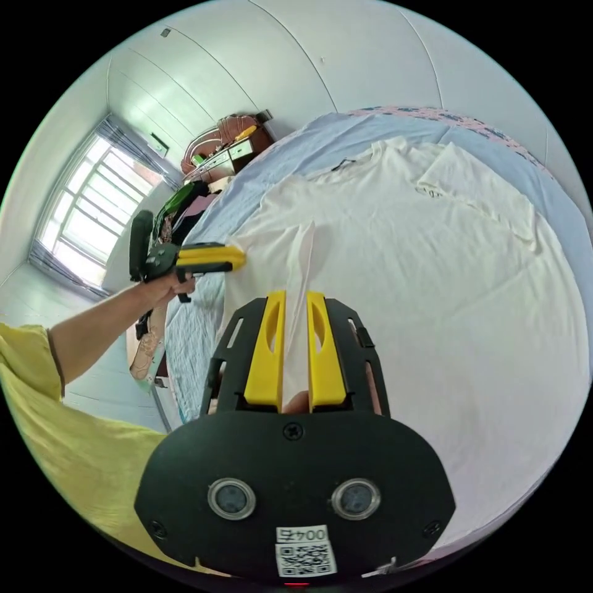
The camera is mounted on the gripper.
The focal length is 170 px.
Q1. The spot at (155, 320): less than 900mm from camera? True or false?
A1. false

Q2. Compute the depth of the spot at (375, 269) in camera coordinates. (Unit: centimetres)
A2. about 20.5cm

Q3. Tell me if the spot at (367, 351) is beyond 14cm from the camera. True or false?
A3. false

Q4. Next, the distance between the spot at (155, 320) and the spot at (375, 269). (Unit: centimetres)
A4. about 169.9cm

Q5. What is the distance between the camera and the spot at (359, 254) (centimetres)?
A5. about 22.3cm

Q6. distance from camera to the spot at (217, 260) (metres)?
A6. about 0.256m

